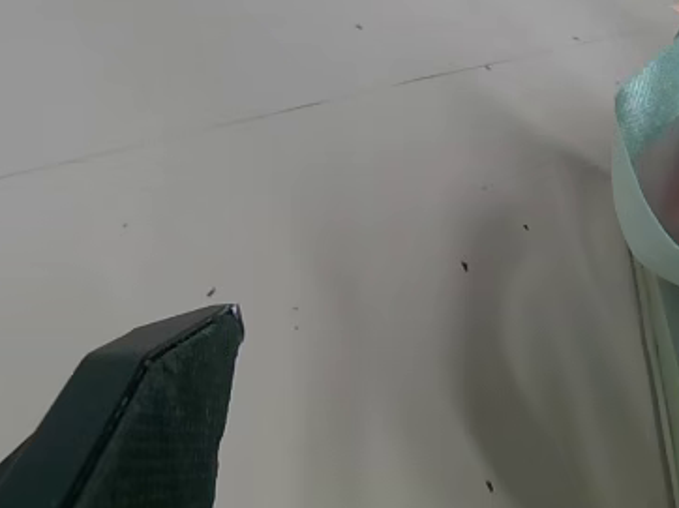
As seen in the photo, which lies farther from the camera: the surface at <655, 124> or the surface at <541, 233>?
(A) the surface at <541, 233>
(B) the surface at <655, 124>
(A)
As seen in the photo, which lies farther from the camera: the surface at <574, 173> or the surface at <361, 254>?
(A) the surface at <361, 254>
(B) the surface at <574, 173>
(B)
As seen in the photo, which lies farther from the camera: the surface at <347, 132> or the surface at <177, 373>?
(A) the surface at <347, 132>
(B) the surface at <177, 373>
(A)
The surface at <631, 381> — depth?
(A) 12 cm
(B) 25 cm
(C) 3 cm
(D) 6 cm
(B)
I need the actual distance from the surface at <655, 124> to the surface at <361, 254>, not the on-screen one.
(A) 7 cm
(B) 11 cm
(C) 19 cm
(B)
